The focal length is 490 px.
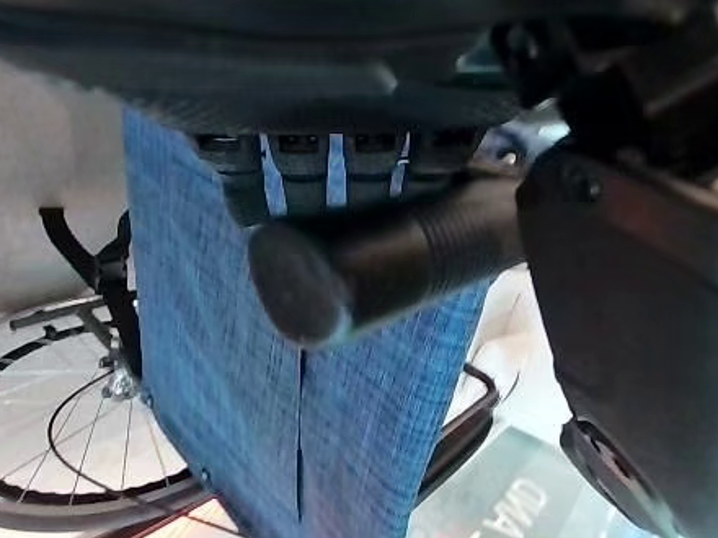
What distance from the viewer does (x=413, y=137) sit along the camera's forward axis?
9.4cm

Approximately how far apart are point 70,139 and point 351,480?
0.72 meters

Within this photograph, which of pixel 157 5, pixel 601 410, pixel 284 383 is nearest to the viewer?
pixel 157 5

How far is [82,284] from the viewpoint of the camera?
874 millimetres

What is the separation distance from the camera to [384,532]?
0.30 meters

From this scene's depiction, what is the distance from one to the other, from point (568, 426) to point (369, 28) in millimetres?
76

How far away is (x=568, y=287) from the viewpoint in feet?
0.25

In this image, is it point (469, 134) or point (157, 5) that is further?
point (469, 134)

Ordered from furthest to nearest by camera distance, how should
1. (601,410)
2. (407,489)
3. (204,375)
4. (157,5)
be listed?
(204,375)
(407,489)
(601,410)
(157,5)

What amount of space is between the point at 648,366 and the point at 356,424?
251 mm

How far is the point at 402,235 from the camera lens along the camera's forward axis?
0.09 m

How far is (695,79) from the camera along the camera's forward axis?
56mm

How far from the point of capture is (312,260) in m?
0.08

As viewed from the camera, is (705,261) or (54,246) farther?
(54,246)

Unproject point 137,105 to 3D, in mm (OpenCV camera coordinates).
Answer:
(-30, -22, 69)

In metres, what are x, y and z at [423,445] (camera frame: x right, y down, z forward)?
(0.035, 0.095, 0.262)

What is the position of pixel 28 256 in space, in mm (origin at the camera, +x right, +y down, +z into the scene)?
(-528, -19, 786)

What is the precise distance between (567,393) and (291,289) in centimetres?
5.3

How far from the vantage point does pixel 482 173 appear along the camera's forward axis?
0.10 m

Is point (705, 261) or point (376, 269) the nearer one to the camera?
point (705, 261)

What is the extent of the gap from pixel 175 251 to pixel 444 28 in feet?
1.40

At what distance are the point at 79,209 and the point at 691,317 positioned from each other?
921mm

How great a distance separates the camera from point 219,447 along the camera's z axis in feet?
1.60
